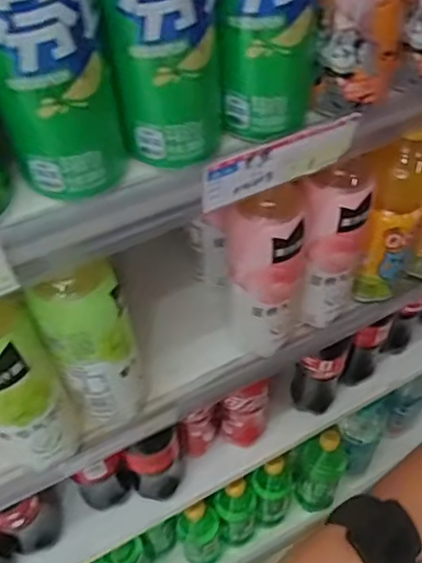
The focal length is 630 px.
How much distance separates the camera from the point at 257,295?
1.627 ft

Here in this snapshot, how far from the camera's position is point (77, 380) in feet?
1.548

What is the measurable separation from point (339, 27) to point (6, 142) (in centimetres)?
18.5

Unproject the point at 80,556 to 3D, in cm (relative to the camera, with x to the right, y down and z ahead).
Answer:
(-15.2, 32.6, 74.6)

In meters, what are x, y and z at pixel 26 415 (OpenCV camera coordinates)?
(-0.123, 0.092, 0.439)

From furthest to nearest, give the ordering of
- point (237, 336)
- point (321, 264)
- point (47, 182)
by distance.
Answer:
point (237, 336) > point (321, 264) > point (47, 182)

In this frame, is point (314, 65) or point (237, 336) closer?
point (314, 65)

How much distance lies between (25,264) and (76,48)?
11.6 centimetres

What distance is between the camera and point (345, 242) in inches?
19.58

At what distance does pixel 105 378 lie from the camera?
473 millimetres

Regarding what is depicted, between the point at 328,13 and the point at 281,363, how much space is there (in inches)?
13.19

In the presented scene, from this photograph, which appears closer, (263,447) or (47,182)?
(47,182)

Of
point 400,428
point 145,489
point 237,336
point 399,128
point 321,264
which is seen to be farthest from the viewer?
point 400,428

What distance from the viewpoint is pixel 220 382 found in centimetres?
57.2

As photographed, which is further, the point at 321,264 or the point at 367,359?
the point at 367,359

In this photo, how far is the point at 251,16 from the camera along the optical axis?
318 mm

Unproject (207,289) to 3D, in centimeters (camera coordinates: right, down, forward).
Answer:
(-0.2, 0.9, 60.6)

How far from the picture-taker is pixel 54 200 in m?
0.351

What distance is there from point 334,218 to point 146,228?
164 mm

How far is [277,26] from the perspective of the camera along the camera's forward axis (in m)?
0.320

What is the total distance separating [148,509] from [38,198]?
52.9 cm

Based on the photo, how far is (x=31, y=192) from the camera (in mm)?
353

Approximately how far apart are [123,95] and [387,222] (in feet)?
0.871
